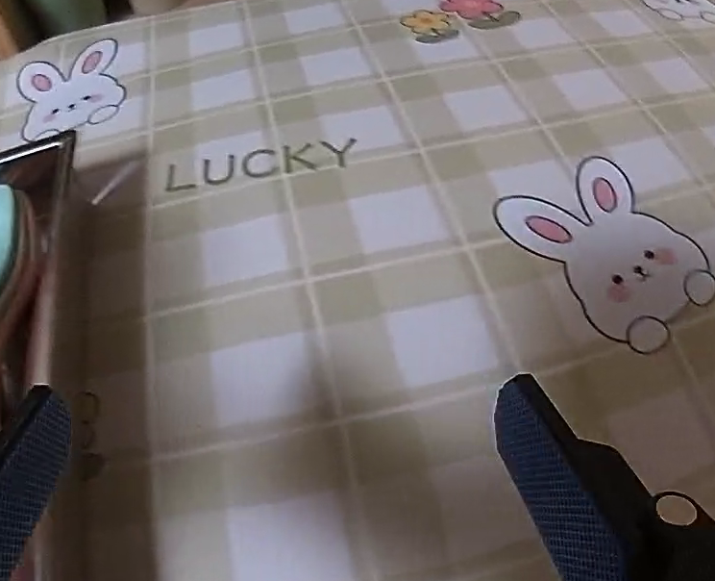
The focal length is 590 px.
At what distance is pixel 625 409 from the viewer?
0.629 feet

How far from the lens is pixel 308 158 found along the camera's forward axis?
0.893 feet

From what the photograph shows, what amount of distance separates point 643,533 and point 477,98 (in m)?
0.26

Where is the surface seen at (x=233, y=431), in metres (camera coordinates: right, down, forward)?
(-0.041, 0.048, 0.195)

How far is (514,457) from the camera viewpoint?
0.11 meters

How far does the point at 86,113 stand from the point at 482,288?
24.7 cm

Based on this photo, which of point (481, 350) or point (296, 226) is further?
point (296, 226)

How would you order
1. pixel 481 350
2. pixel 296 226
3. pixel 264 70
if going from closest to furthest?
pixel 481 350 → pixel 296 226 → pixel 264 70

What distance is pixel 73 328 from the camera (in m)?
0.21

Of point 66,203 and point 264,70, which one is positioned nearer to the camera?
point 66,203

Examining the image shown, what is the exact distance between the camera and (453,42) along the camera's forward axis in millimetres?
325

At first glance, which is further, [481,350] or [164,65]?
[164,65]

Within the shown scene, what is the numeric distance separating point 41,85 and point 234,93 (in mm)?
143

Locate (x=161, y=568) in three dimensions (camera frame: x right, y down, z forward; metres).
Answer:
(-0.059, 0.090, 0.168)

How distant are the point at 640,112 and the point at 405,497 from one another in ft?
0.76

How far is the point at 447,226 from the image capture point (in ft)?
0.80

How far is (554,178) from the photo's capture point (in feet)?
0.84

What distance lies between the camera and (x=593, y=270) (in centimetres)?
22.6

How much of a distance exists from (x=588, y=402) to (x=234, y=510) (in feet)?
0.41

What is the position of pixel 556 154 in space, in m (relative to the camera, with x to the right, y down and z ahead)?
(0.096, -0.062, 0.266)

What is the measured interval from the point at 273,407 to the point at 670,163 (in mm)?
216

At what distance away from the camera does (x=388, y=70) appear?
311 millimetres

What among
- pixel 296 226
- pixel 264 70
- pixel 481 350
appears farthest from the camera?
pixel 264 70
